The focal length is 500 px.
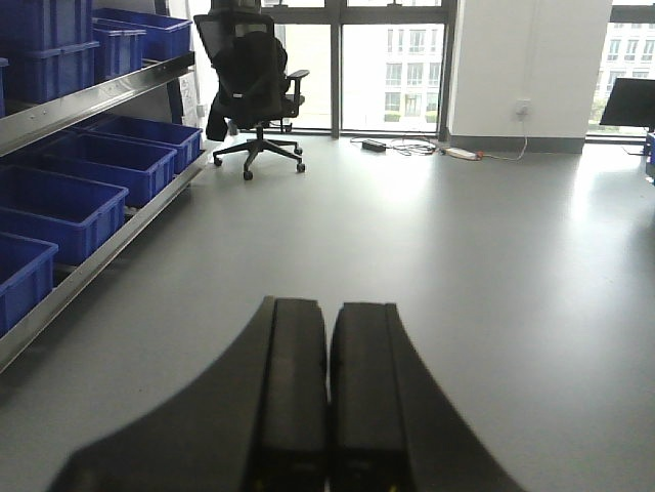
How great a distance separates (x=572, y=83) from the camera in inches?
132.54

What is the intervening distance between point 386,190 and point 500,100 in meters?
1.221

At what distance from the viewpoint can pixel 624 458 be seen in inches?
48.71

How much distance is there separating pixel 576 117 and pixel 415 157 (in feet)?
3.653

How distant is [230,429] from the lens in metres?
0.075

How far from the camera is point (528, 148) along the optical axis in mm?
3552

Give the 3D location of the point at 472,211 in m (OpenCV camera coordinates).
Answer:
(0.814, -0.061, 2.603)

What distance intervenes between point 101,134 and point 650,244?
2.549 meters

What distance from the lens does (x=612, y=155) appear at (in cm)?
338.6

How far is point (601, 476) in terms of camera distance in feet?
3.925

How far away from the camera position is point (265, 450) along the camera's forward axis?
7.8 cm

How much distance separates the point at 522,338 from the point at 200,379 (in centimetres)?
175.9

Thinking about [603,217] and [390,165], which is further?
[390,165]

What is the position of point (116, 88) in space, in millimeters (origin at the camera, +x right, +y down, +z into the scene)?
(-736, -504, 1906)

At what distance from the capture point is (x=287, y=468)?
0.079 meters

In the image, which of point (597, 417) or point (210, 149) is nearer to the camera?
point (597, 417)

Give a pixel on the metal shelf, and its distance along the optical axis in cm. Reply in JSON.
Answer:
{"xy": [103, 97], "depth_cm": 182.7}

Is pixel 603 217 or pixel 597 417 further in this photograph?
pixel 603 217
